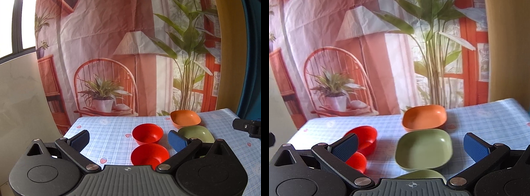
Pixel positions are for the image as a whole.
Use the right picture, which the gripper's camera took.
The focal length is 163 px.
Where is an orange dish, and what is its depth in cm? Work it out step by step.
Position in the image: (424, 117)
Endpoints: (401, 120), (446, 114)
Size in the image = √((446 - 401)² + (120 - 114)²) = 45 px
True size ≈ 15.4 cm
Depth = focal length · true size / size in the image = 163 · 15.4 / 45 = 55.8 cm
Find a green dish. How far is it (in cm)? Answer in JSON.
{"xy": [424, 149], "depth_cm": 43.9}
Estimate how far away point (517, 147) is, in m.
0.364
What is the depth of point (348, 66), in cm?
68.3
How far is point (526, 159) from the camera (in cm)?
6.4
